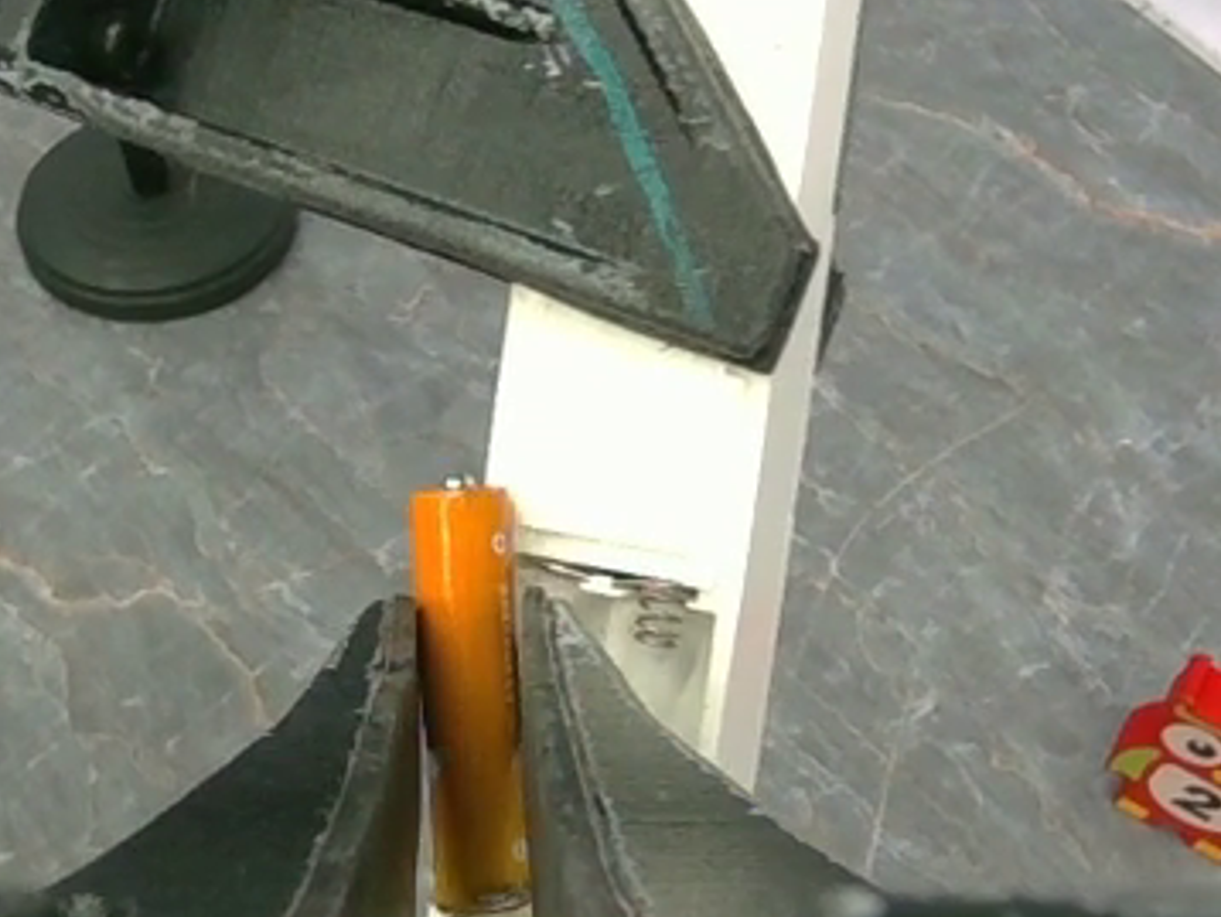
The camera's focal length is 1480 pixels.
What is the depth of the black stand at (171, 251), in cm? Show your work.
Physical span: about 10.7 cm
Edges: (21, 196), (258, 284)
Span in pixels = sqrt((258 - 21)^2 + (284 - 196)^2) = 253 px
Distance from the camera = focal length * physical span / span in pixels = 1480 * 10.7 / 253 = 62.6 cm
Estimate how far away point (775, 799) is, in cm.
46.6
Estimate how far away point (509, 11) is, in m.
0.146
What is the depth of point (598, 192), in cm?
14.5
